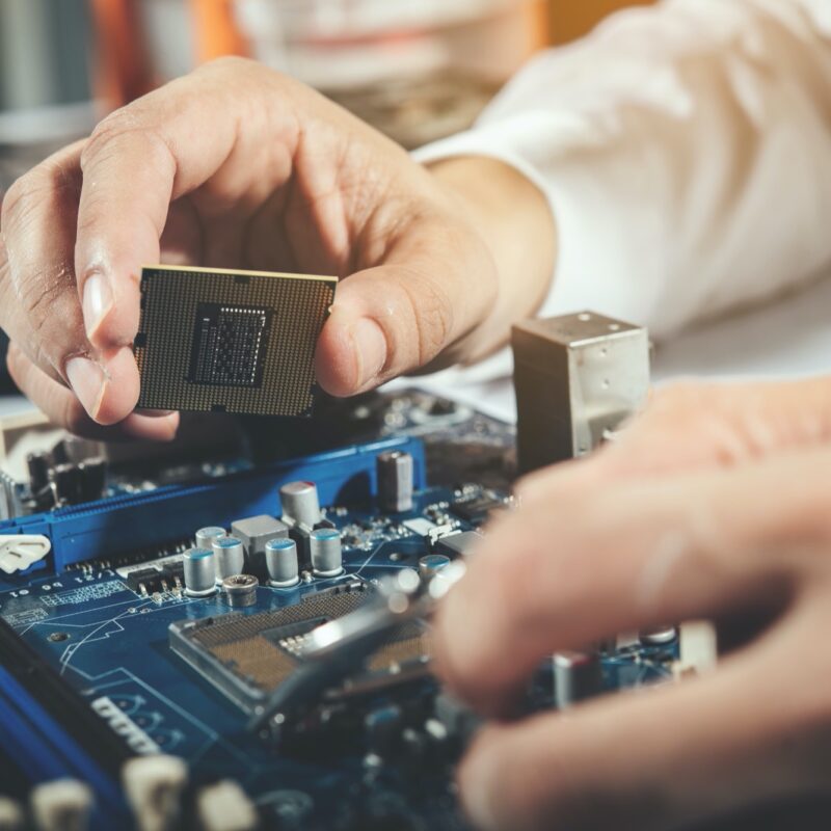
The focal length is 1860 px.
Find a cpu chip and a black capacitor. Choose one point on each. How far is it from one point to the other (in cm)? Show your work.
Cpu chip: pixel (229, 339), depth: about 35.8 cm
Black capacitor: pixel (395, 481), depth: about 38.7 cm
Gap across the image: about 4.3 cm
Depth gap = 38.7 - 35.8 = 2.9 cm
Total distance = sqrt(gap across the image^2 + depth gap^2) = sqrt(4.3^2 + 2.9^2) = 5.2 cm
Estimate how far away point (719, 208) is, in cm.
53.3
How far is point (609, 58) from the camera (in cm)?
54.9
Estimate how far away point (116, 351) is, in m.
0.355
